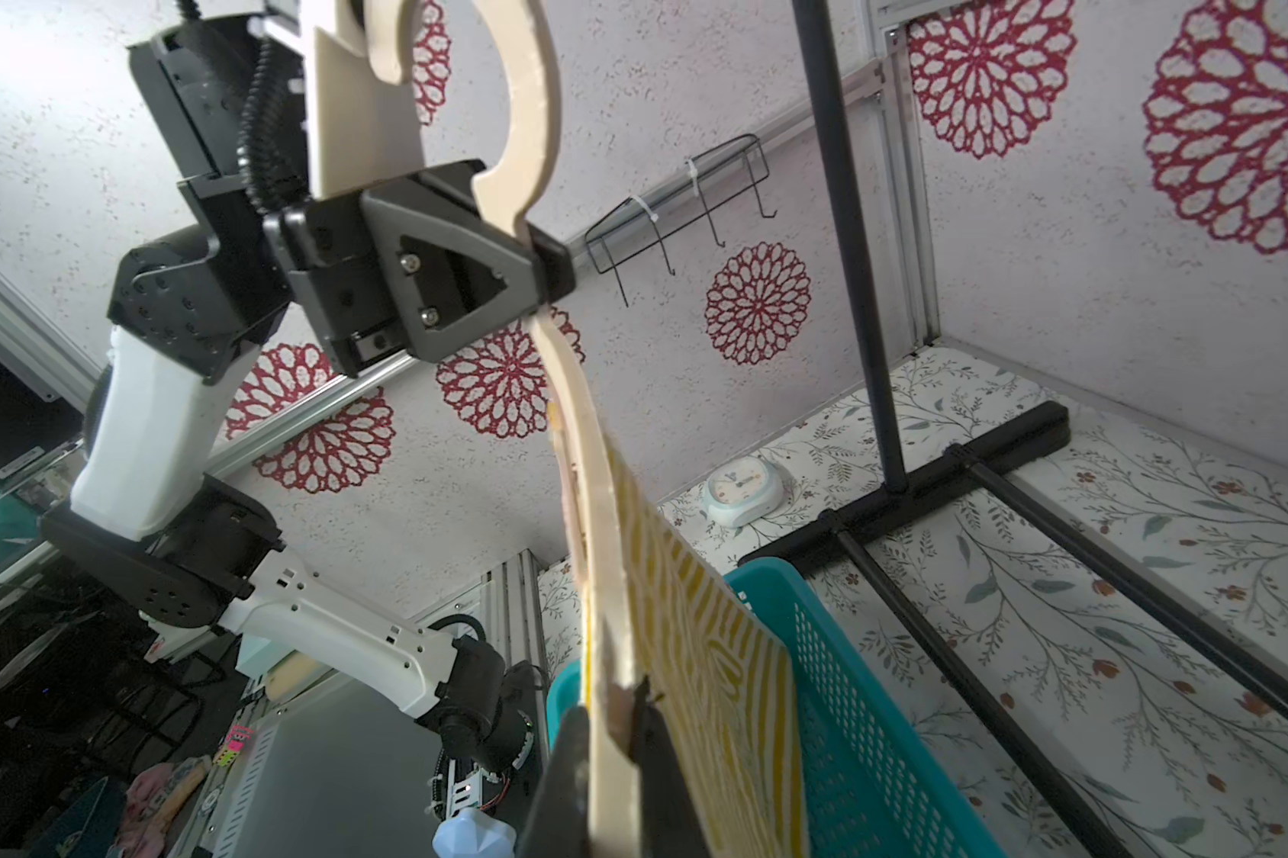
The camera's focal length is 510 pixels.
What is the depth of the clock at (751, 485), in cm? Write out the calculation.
Physical size ≈ 11.1 cm
Edges: (705, 509), (780, 472)
Size in pixels = √((780 − 705)² + (509 − 472)²) = 84 px
Depth = focal length × physical size / size in pixels = 510 × 11.1 / 84 = 67.4 cm
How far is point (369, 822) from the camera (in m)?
0.61
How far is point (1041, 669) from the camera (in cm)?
42.6
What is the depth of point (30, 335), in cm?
56.8
